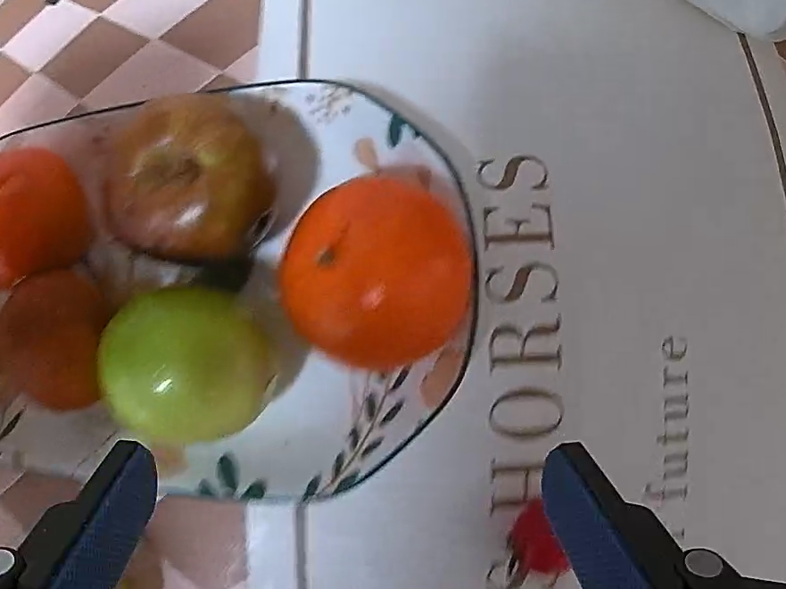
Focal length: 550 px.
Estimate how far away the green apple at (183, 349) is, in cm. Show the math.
Real size ≈ 5.1 cm
Endpoints: (175, 287), (197, 442)
Size in the image = √((197 − 175)² + (442 − 287)²) = 157 px
Depth = focal length × real size ÷ size in the image = 550 × 5.1 ÷ 157 = 17.9 cm
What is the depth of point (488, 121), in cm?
21.9
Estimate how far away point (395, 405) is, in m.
0.187
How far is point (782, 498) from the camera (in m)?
0.171
